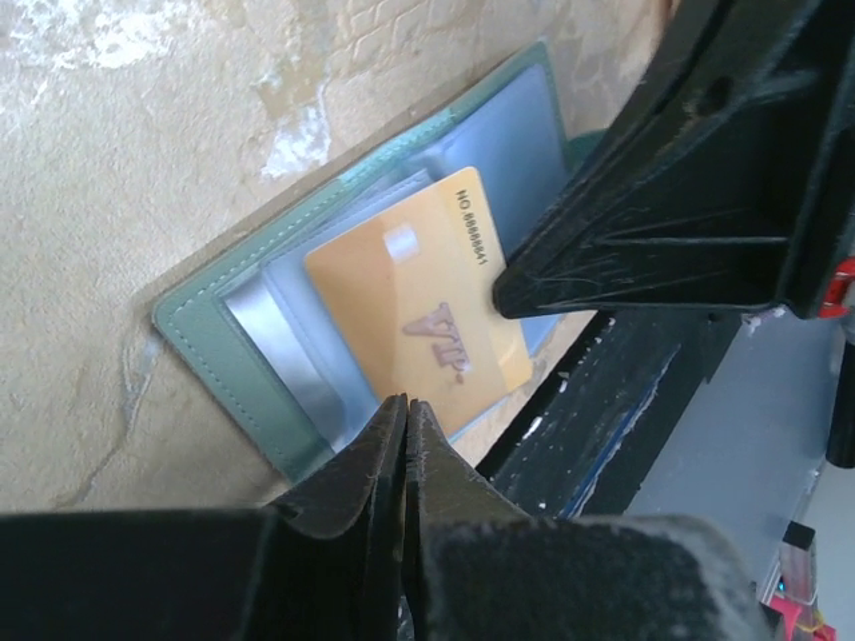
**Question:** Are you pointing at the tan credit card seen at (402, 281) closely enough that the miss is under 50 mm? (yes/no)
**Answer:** yes

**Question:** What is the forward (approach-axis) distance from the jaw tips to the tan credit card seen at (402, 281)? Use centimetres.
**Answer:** 2.8

